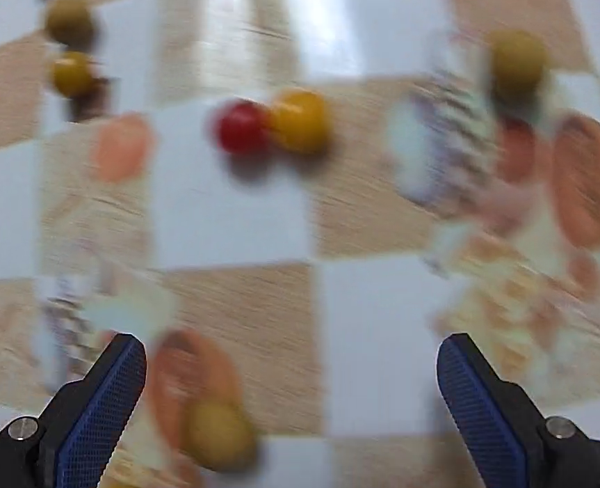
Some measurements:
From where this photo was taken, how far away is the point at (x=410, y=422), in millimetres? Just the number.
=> 144
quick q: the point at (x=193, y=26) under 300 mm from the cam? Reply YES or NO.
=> YES
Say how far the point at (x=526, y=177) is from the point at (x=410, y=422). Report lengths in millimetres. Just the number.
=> 99
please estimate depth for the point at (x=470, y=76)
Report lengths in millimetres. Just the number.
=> 146
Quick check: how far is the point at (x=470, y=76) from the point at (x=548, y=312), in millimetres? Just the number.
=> 93
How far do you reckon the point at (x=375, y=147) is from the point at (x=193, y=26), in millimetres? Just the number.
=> 94
